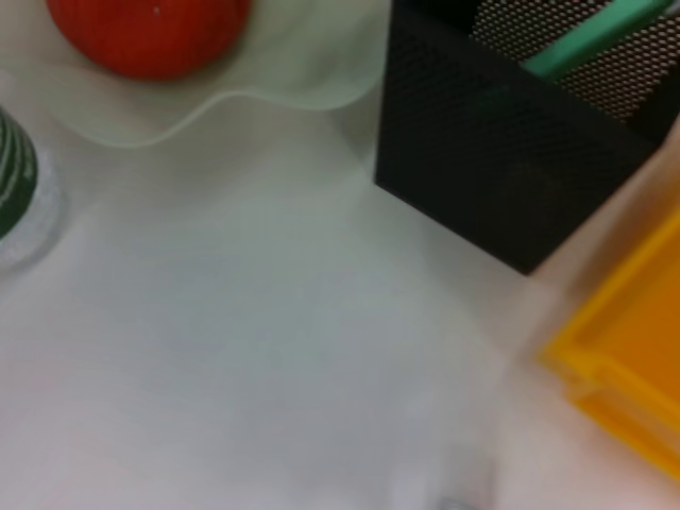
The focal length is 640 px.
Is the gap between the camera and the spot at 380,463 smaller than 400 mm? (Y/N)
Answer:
Y
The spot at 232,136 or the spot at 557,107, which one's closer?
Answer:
the spot at 557,107
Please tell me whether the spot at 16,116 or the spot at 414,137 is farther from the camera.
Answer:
That would be the spot at 16,116.
